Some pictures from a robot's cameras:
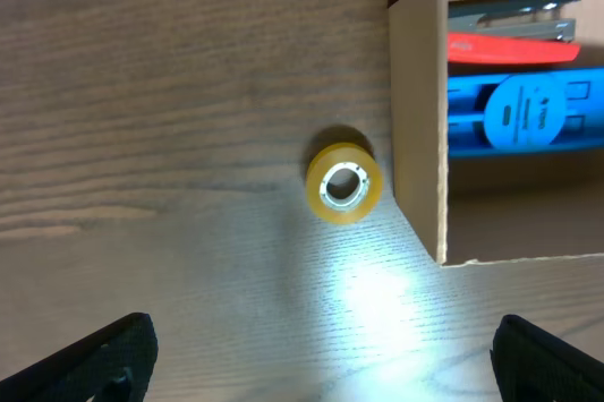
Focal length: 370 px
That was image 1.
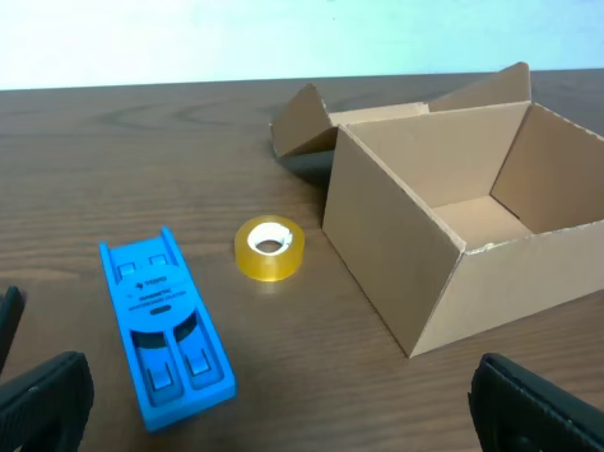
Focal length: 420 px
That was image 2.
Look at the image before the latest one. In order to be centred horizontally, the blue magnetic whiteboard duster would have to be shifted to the left.
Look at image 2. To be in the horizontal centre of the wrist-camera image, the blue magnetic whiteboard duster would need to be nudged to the right.
